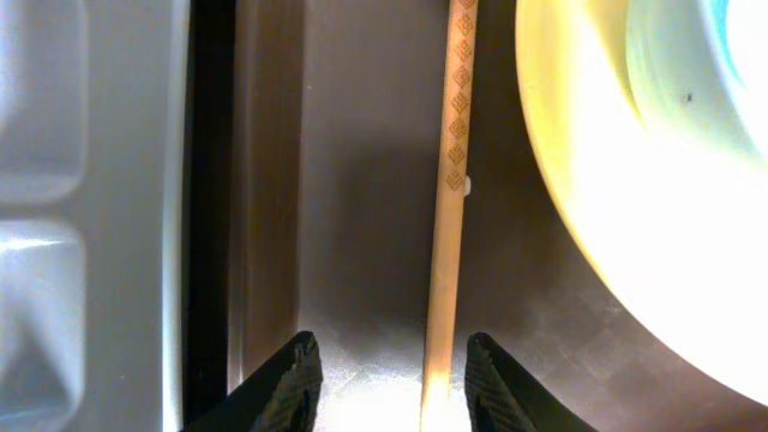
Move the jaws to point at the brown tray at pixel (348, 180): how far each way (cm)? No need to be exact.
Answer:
1 centimeter to the left, then 3 centimeters up
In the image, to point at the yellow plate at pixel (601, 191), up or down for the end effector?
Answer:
Up
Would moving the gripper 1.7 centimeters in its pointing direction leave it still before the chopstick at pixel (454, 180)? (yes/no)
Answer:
Yes
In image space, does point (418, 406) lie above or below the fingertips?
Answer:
Below
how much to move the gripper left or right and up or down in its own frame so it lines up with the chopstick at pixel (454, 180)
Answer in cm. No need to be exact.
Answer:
2 centimeters right and 3 centimeters up
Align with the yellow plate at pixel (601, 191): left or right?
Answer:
Right
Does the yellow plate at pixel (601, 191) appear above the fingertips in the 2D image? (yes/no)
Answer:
Yes
